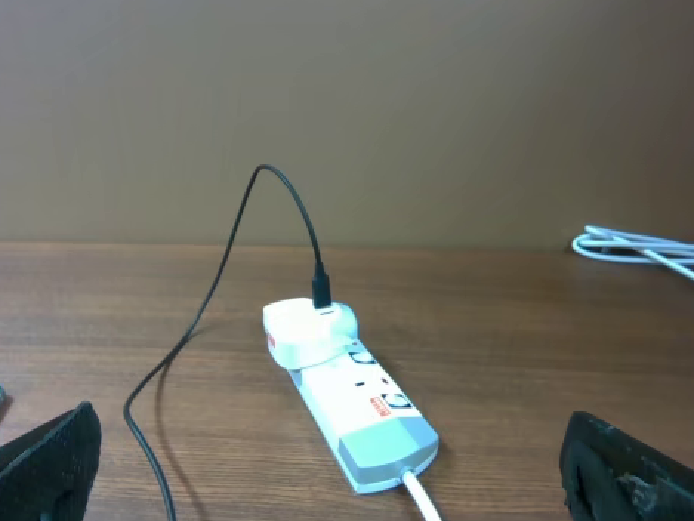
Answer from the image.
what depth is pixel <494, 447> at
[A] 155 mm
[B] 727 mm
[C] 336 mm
C
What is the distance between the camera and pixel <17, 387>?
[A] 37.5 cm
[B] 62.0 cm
A
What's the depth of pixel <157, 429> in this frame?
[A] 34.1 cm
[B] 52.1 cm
A
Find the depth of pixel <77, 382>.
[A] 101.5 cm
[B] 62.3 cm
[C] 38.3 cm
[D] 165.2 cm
C
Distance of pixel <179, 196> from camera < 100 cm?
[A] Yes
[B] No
A
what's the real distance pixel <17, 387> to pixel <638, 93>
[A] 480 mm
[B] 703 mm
B
